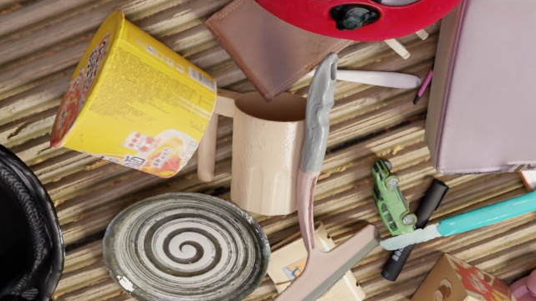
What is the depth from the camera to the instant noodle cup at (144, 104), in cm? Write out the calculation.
Opposite edges: (121, 10), (57, 148)
True size parallel to the image plane ≈ 14.1 cm
Size in pixels = √((121 - 57)² + (148 - 10)²) = 152 px
Focal length ≈ 770 px
Distance = focal length · true size / size in pixels = 770 · 14.1 / 152 = 71.4 cm
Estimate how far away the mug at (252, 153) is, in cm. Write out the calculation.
Opposite edges: (253, 92), (253, 214)
True size parallel to the image plane ≈ 12.4 cm
Size in pixels = 214 - 92 = 122 px
Distance = focal length · true size / size in pixels = 770 · 12.4 / 122 = 78.3 cm
